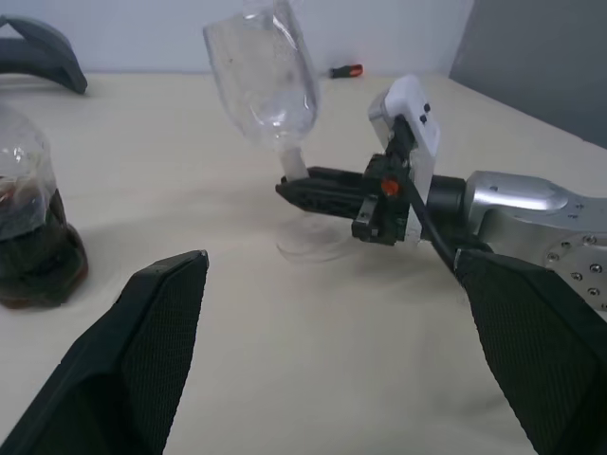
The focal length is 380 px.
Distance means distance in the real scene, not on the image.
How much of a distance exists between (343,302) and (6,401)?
0.692 feet

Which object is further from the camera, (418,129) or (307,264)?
(307,264)

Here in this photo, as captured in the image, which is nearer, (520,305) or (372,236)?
(520,305)

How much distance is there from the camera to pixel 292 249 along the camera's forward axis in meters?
0.321

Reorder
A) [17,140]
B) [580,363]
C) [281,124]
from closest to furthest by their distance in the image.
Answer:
[580,363]
[17,140]
[281,124]

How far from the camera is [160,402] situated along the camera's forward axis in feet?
0.227

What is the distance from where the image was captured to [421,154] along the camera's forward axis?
0.241m

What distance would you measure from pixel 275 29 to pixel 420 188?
140 millimetres

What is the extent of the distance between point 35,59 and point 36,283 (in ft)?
1.384

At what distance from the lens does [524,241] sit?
23.6cm

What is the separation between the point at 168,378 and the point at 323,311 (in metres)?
0.204

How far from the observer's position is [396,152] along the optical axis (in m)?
0.238

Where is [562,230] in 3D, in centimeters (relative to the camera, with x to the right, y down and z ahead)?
(15.4, 0.1, 21.8)

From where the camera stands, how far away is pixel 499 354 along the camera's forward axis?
8.2cm

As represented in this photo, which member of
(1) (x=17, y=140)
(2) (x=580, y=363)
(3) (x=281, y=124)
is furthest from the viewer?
(3) (x=281, y=124)

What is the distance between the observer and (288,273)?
29.7 cm

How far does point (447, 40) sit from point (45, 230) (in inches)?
38.95

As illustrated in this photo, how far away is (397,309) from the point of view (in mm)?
279

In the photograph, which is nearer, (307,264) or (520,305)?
(520,305)

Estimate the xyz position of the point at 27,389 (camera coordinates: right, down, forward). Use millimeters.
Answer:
(-155, 90, 206)

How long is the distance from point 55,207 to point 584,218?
0.324 metres

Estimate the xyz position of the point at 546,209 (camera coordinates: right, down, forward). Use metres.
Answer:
(0.155, -0.012, 0.233)

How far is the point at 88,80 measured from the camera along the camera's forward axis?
58.4cm
